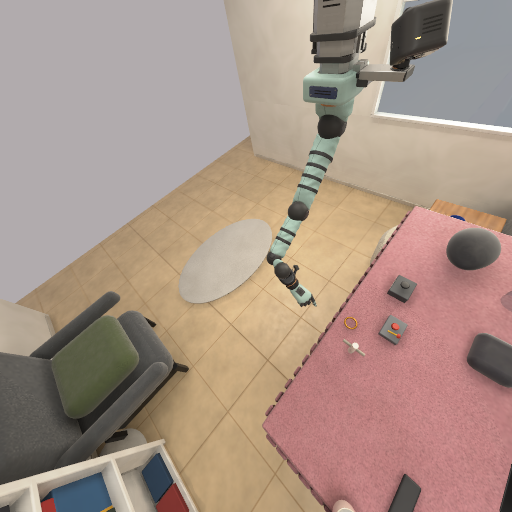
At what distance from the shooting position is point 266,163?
3.616m

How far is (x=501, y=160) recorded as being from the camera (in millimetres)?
1719

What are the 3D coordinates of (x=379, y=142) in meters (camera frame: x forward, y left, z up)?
(2.251, -1.364, 1.253)

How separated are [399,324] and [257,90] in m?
3.278

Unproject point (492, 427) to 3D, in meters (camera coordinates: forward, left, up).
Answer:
(0.839, -0.973, -0.706)

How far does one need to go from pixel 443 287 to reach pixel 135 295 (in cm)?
290.3

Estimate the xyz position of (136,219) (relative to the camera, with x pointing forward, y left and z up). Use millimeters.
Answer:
(3384, 1984, 606)

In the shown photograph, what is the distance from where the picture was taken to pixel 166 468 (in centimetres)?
146.6

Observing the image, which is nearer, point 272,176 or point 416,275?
point 416,275

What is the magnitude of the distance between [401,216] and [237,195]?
2247mm

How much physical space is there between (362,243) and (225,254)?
63.85 inches

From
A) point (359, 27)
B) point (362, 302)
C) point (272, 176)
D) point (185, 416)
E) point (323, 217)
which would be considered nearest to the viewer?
point (359, 27)

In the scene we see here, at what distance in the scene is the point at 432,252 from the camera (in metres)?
1.312

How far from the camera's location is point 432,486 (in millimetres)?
781

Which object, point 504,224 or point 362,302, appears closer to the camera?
point 362,302

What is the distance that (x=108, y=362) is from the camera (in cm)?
138.2

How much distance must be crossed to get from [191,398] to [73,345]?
1010mm

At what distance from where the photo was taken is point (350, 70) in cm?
67.7

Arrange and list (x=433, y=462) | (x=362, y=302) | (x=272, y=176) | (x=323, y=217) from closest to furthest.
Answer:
(x=433, y=462), (x=362, y=302), (x=323, y=217), (x=272, y=176)

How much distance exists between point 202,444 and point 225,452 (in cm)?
19.3

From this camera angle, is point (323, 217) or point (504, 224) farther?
point (323, 217)

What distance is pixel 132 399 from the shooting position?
1.280m

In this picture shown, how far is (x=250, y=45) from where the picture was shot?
8.136 ft
